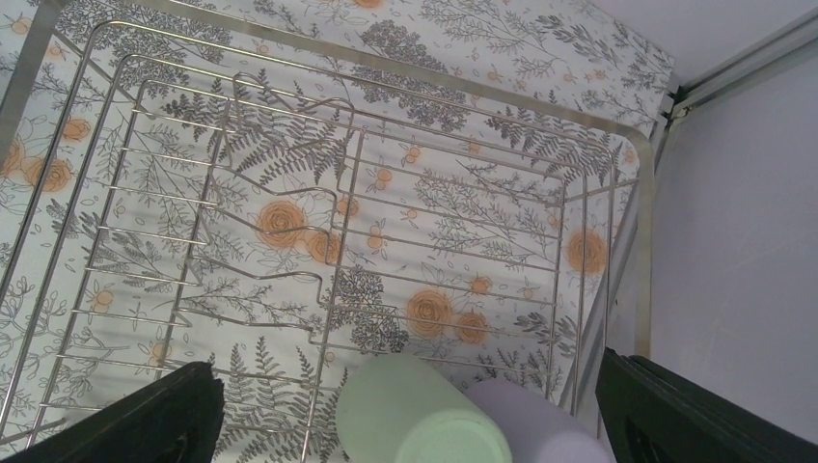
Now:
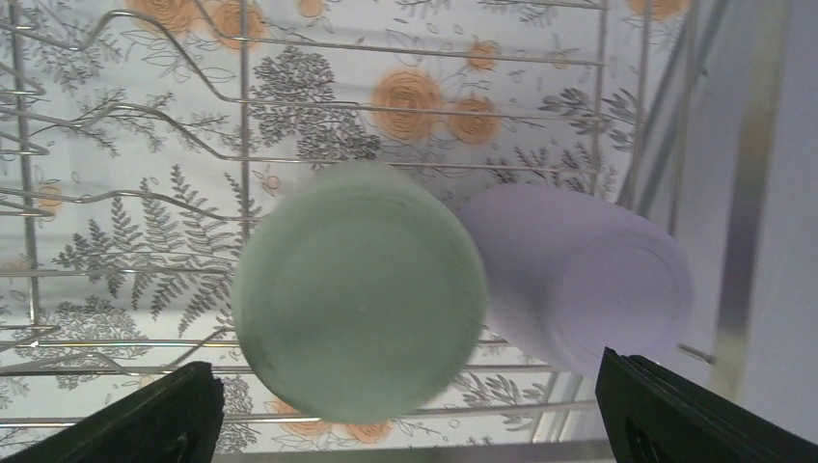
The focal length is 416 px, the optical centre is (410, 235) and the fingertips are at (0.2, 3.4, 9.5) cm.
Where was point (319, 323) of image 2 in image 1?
out of view
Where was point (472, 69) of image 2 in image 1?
[473, 293]
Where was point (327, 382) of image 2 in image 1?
out of view
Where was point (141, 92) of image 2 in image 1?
[250, 282]
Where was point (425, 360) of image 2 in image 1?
out of view
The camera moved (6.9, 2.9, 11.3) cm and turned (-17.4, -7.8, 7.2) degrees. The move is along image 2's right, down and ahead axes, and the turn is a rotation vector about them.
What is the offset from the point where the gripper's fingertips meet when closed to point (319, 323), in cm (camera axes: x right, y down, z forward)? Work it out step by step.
In image 1: out of view, so can't triangulate
Depth ≈ 9.5 cm
Right of the camera = (x − centre x) × depth ÷ focal length = (319 − 410) × 9.5 ÷ 416 = -2.1 cm
Down from the camera = (y − centre y) × depth ÷ focal length = (323 − 235) × 9.5 ÷ 416 = 2.0 cm
From the fingertips = (right, down, depth) − fingertips = (-2.1, 2.0, 9.5) − (0.2, 3.4, 9.5) = (-2.3, -1.4, 0.0) cm
Would closing now pinch that exact spot? maybe
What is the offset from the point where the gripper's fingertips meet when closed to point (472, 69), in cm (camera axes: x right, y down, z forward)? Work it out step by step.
In image 1: (473, 293)
Lens distortion: small
Corrected for the turn = (473, 293) rotated by (17.4, 7.8, -7.2) degrees = (532, 153)
Shift in y = 153 − 69 = 84 px
Pixels from centre = 153 − 235 = -82 px
Depth = (focal length × move down − pixels from centre × move ahead) ÷ shift = (416 × 2.9 − (-82) × 11.3) ÷ 84 = (1206.4 − (-926.6)) ÷ 84 = 2133 ÷ 84 = 25.4 cm
Right of the camera = (x − centre x) × depth ÷ focal length = (472 − 410) × 25.4 ÷ 416 = 3.8 cm
Down from the camera = (y − centre y) × depth ÷ focal length = (69 − 235) × 25.4 ÷ 416 = -10.1 cm
From the fingertips = (right, down, depth) − fingertips = (3.8, -10.1, 25.4) − (0.2, 3.4, 9.5) = (3.6, -13.5, 15.9) cm
Would closing now pinch that exact spot? no
